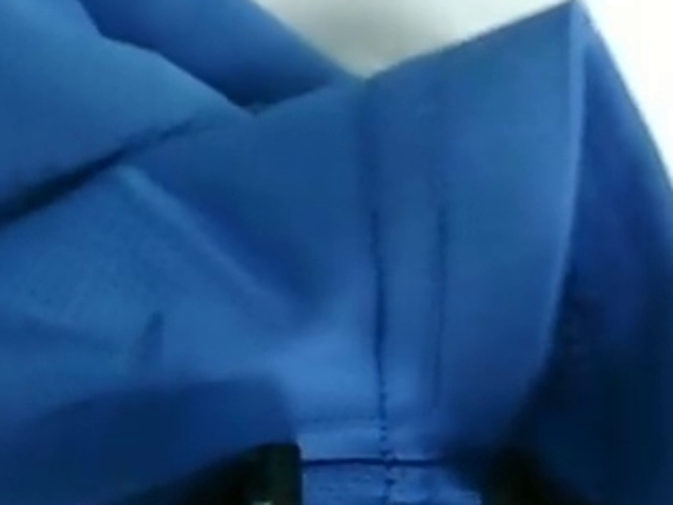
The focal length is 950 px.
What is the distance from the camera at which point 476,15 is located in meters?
0.12

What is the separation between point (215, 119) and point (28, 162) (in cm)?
2.4

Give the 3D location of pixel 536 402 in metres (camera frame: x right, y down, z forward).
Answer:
(0.026, 0.020, 0.124)

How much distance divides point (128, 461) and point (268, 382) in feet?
0.07

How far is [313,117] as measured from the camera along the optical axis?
0.382 feet

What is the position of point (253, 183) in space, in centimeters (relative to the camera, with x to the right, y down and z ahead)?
(-1.0, -0.8, 11.9)

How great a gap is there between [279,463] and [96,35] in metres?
0.06

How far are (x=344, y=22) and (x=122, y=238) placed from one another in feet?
0.13

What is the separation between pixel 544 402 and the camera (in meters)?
0.12

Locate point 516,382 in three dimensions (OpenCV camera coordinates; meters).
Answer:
(0.024, 0.017, 0.123)

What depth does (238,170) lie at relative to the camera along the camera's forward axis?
11.9 centimetres

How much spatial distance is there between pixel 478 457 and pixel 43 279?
0.06 m

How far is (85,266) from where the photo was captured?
0.12 metres

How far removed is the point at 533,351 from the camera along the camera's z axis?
0.12m

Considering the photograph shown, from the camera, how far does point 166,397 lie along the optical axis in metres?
0.13

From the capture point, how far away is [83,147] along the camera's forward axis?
0.396 feet

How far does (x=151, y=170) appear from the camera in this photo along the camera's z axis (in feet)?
0.40

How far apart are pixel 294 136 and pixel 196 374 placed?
1.33 inches
